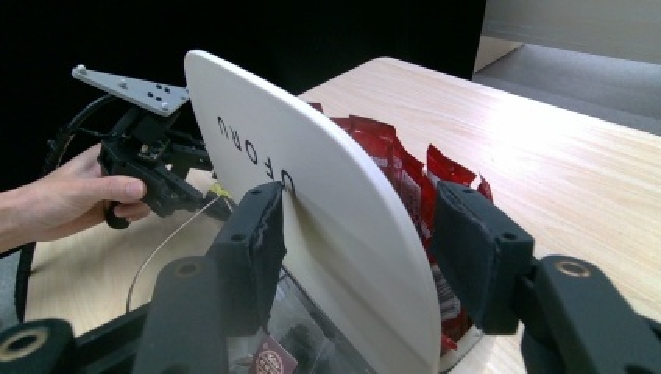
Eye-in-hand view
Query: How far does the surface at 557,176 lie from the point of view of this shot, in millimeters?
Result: Roughly 330 mm
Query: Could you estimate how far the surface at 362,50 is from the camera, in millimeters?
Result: Roughly 1030 mm
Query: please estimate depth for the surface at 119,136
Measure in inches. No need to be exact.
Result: Roughly 12 in
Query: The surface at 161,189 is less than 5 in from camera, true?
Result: No
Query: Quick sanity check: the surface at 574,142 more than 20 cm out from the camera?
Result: Yes
